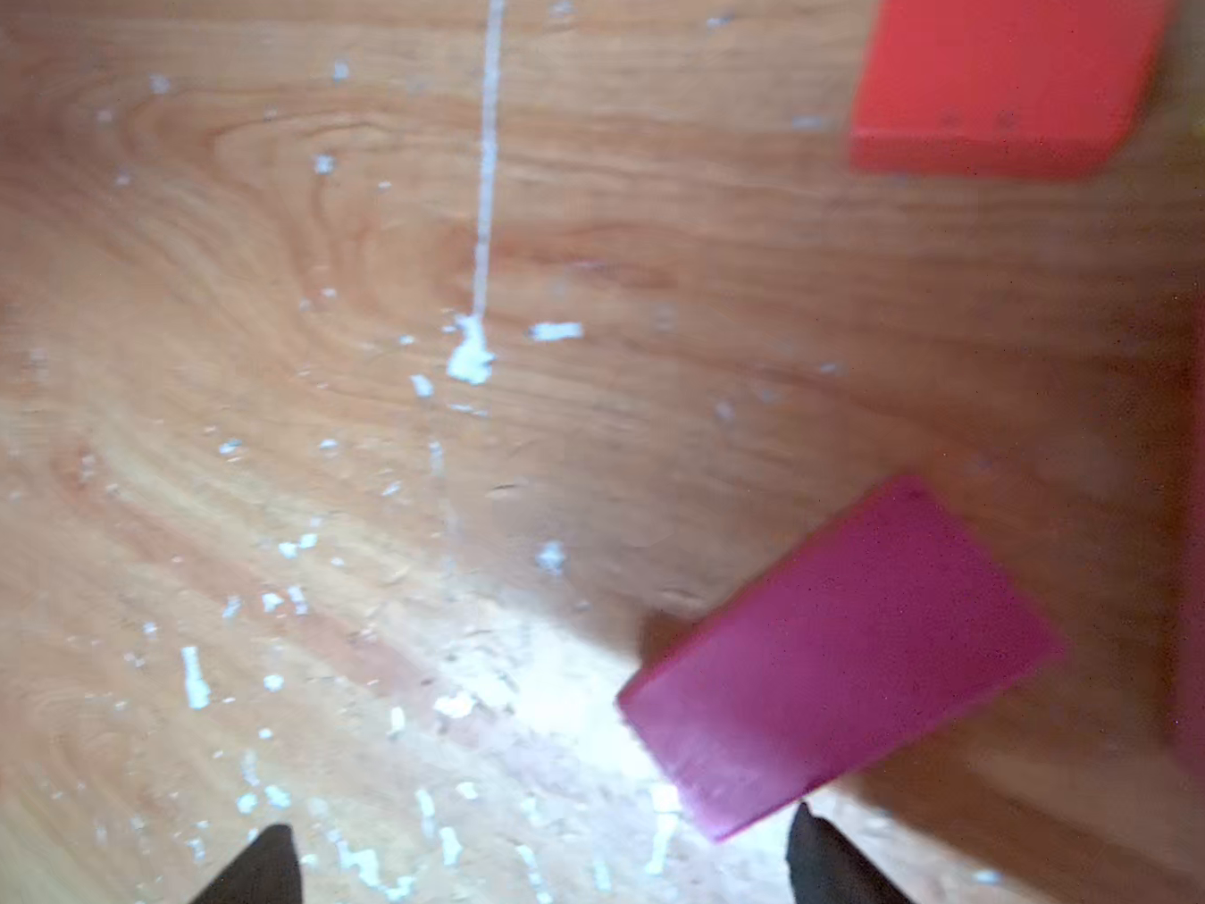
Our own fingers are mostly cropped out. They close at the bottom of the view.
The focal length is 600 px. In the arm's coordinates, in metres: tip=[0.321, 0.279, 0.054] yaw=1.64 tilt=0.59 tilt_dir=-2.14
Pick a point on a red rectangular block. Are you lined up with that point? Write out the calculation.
Red rectangular block: pixel (1007, 72)
Spot straight below the gripper: (634, 751)
Gap right in the picture ≈ 0.053 m
Gap up in the picture ≈ 0.104 m
Picture right, in the arm's axes = (cos(yaw), sin(yaw)) = (cos(1.64), sin(1.64)) = (-0.069, 0.998)
Picture up, in the arm's axes = (-sin(yaw), cos(yaw)) = (-0.998, -0.069)
Move = gap right × picture right + gap up × picture up = 0.053 × (-0.069, 0.998) + 0.104 × (-0.998, -0.069) = (-0.107, 0.046) m
Goal = tip + move = (0.321, 0.279) + (-0.107, 0.046) = (0.214, 0.325) m
Distance to move = √((-0.107)² + 0.046²) = 0.116 m
Lined up (within 0.02 m)? 0.116 ≥ 0.02, so no
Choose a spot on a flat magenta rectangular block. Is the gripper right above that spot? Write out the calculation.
Flat magenta rectangular block: pixel (839, 657)
Spot straight below the gripper: (634, 751)
Gap right in the picture ≈ 0.038 m
Gap up in the picture ≈ 0.029 m
Picture right, in the arm's axes = (cos(yaw), sin(yaw)) = (cos(1.64), sin(1.64)) = (-0.069, 0.998)
Picture up, in the arm's axes = (-sin(yaw), cos(yaw)) = (-0.998, -0.069)
Move = gap right × picture right + gap up × picture up = 0.038 × (-0.069, 0.998) + 0.029 × (-0.998, -0.069) = (-0.032, 0.036) m
Goal = tip + move = (0.321, 0.279) + (-0.032, 0.036) = (0.289, 0.315) m
Distance to move = √((-0.032)² + 0.036²) = 0.048 m
Lined up (within 0.02 m)? 0.048 ≥ 0.02, so no
